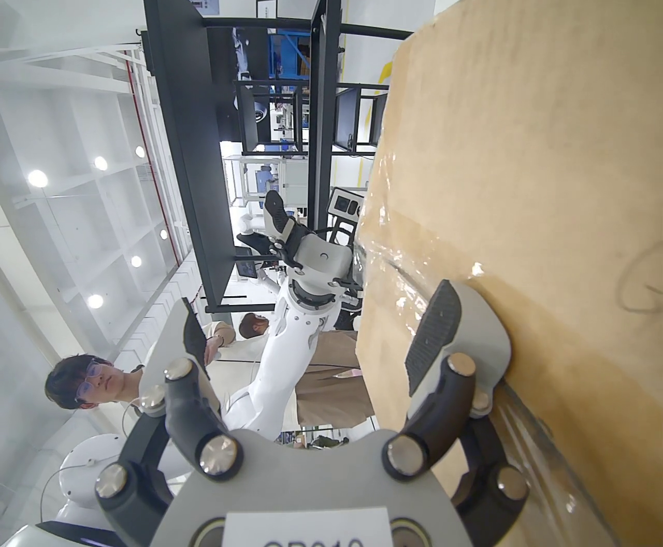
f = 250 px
Say the depth of the spot at pixel (521, 310). Reply in plain English.
=> The depth is 7.4 cm.
How distant is the spot at pixel (171, 377) from the spot at pixel (486, 69)? Reply in plain English.
=> My estimate is 13.9 cm.
So how far away from us is the spot at pixel (438, 206) in this picture? Reply in plain English.
=> Depth: 10.9 cm.
Estimate depth: the spot at pixel (169, 144). Reply in plain English.
=> 50.2 cm or so.
